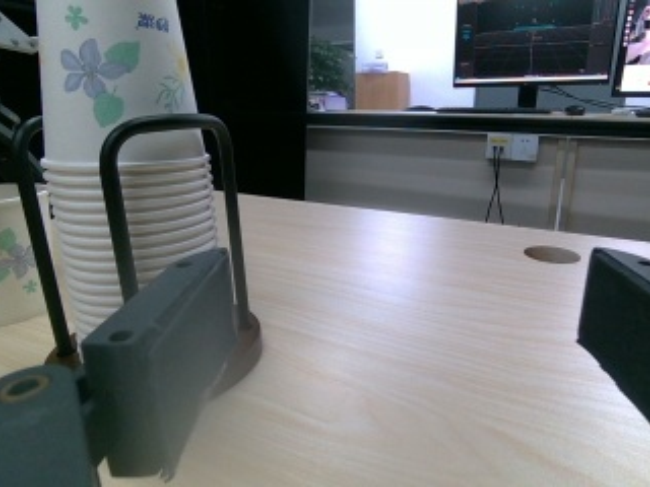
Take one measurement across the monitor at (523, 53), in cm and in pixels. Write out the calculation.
Real size: about 56.1 cm
Edges: (456, 53), (612, 53)
Apparent size = 612 - 456 = 156 px
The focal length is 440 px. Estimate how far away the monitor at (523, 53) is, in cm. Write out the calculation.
Depth = focal length * real size / apparent size = 440 * 56.1 / 156 = 158.2 cm
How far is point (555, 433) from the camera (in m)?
0.187
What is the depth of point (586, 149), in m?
1.378
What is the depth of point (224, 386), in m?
0.215
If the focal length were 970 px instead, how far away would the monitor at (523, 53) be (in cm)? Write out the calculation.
Depth = focal length * real size / apparent size = 970 * 56.1 / 156 = 348.8 cm
